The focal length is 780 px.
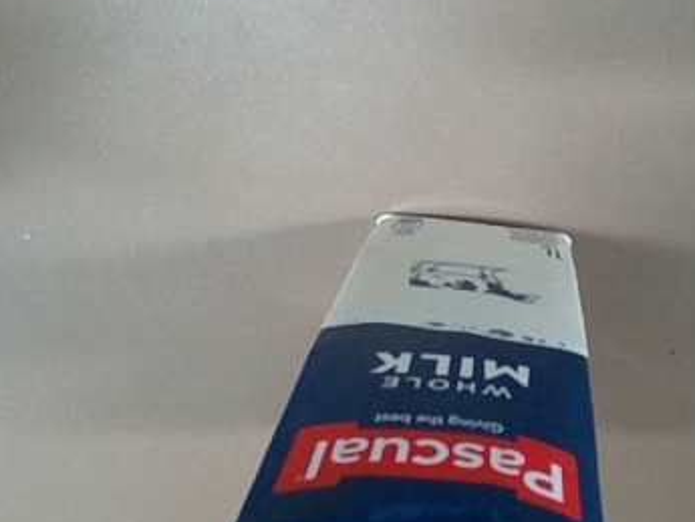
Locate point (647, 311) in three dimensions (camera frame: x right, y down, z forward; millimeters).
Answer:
(120, 20, 299)

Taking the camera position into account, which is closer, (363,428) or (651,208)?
(363,428)

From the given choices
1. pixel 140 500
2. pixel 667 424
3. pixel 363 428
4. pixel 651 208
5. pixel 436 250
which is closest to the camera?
pixel 363 428

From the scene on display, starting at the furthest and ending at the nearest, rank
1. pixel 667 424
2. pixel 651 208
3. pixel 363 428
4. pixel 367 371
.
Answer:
pixel 667 424, pixel 651 208, pixel 367 371, pixel 363 428

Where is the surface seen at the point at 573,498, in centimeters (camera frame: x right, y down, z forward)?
(4.0, 4.3, 13.4)

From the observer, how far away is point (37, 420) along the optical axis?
1.204 feet

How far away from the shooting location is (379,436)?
0.152 metres

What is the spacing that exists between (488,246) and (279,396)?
12.8cm

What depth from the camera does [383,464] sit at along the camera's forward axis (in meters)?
0.144

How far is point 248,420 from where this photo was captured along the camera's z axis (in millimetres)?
348

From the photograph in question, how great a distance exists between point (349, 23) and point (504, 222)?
0.301ft

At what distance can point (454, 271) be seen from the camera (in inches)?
9.35

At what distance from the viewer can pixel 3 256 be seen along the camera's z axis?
0.344 meters

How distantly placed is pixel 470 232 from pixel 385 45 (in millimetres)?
74

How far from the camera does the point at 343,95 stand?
297 millimetres

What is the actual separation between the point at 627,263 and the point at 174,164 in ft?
0.589

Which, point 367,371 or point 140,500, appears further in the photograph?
point 140,500

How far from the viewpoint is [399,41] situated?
0.943ft

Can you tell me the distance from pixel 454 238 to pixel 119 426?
18.3cm

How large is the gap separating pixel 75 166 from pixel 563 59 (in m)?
0.190

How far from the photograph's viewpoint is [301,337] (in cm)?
33.1

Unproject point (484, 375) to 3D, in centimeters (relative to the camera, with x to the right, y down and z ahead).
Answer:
(3.1, 2.6, 17.2)

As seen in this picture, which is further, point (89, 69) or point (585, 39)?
point (89, 69)
